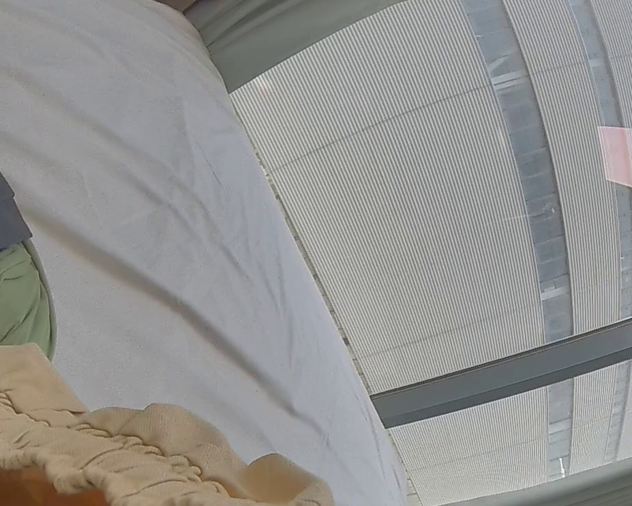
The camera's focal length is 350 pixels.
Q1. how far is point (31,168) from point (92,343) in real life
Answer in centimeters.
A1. Around 19.7 cm.

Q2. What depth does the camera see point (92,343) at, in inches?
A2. It's 12.2 in away.

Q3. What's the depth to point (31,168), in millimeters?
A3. I'd say 317 mm.

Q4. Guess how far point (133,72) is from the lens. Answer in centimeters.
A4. It's roughly 57.9 cm from the lens.

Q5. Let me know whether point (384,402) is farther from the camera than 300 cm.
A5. No.

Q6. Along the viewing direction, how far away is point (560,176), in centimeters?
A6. Around 111.4 cm.

